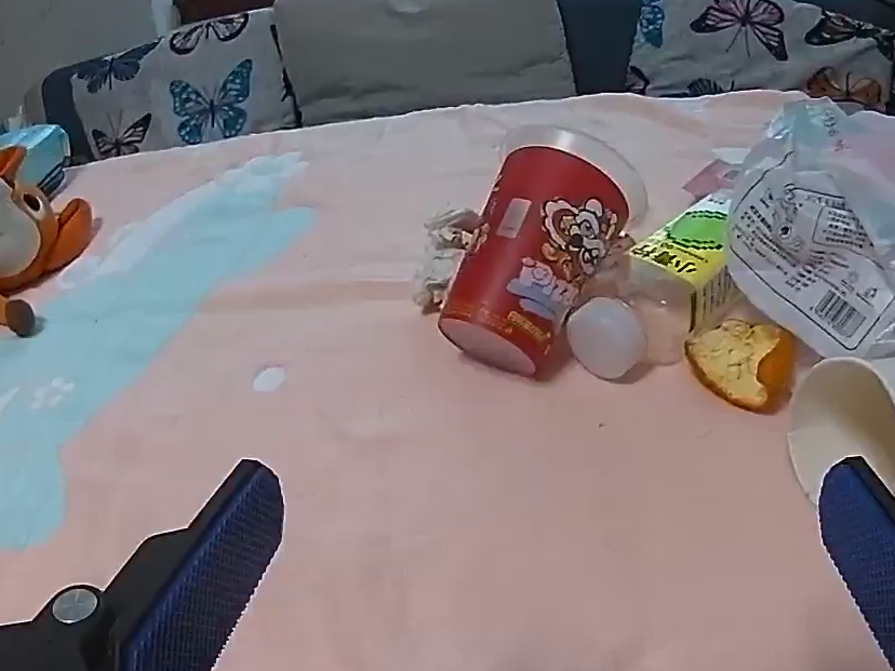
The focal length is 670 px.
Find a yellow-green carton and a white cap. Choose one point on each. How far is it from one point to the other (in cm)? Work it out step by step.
Yellow-green carton: at (683, 263), depth ≈ 35.3 cm
White cap: at (610, 338), depth ≈ 32.5 cm
Offset across the image ≈ 5.7 cm
Depth offset = 35.3 - 32.5 = 2.8 cm
Straight-line distance = √(offset across the image² + depth offset²) = √(5.7² + 2.8²) = 6.4 cm
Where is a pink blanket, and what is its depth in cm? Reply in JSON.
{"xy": [332, 517], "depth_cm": 27.1}
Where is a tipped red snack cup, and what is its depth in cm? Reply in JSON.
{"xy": [532, 263], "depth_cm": 32.4}
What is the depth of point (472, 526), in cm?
26.6
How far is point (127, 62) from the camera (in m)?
1.250
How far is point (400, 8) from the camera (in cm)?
125.7
